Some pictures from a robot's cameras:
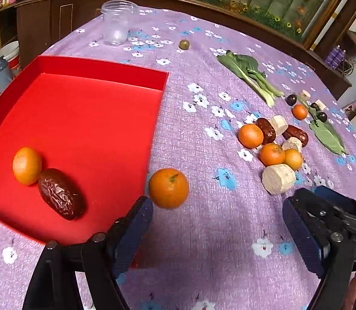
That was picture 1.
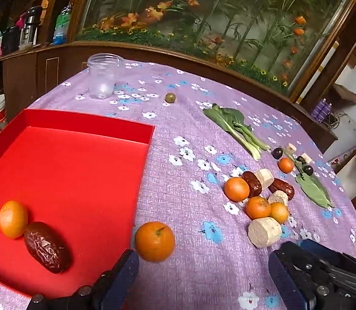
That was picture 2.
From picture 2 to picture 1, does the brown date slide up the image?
yes
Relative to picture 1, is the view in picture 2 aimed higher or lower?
higher
